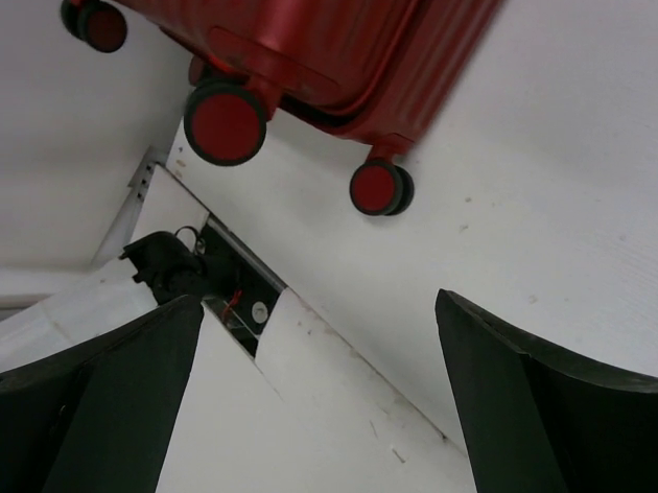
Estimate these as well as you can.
**What's the distance between point (213, 286) and point (131, 402), in millimetres?**
Roughly 473 millimeters.

**What's the distance between point (466, 47) and point (164, 448), in millimetres?**
Roughly 388 millimeters.

**What's the distance between point (525, 86) and point (443, 477), in millimetres?**
Roughly 377 millimeters.

**Report the depth value at point (131, 402). [millimetres]**
Roughly 98 millimeters.

**camera to point (466, 47) distance pls
[millimetres]**
Roughly 371 millimeters.

